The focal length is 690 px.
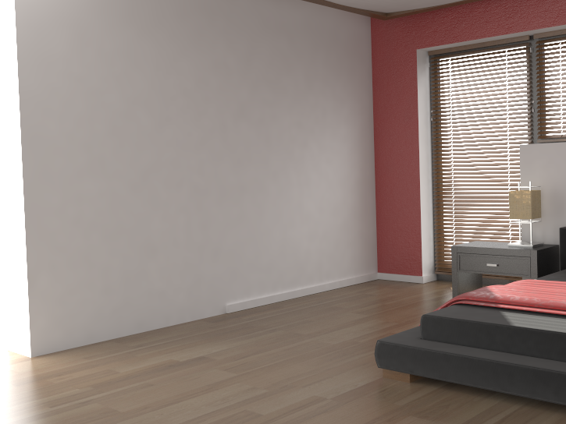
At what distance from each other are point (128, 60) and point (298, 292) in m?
2.33

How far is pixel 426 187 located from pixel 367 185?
552 millimetres

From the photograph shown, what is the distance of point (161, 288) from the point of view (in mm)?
4780

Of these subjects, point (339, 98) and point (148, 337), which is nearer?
point (148, 337)

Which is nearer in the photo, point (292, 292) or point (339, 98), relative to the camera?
point (292, 292)

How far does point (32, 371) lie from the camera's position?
12.6ft

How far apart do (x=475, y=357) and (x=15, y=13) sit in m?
3.14

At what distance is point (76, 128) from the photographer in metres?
4.31

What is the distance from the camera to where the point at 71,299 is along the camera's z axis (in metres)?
4.31

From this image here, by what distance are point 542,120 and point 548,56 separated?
20.6 inches

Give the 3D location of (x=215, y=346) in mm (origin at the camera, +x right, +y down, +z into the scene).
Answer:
(-407, 810, 4209)

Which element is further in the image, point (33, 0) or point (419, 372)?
point (33, 0)

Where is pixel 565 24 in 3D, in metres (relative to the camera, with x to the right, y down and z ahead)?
(2.16, -1.43, 5.16)

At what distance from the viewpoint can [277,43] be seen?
5547mm

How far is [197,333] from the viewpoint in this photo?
4562mm

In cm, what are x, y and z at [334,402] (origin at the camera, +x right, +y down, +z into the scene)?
(23, 85, 309)

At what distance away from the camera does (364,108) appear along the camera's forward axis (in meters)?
6.38

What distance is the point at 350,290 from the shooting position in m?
5.99

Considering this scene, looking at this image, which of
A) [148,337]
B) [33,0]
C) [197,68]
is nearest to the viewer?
[33,0]

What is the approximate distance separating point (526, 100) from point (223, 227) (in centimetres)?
269

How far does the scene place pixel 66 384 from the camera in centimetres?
356

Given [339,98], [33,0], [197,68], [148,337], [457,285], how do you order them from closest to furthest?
1. [33,0]
2. [148,337]
3. [197,68]
4. [457,285]
5. [339,98]

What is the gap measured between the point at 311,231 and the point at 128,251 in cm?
180
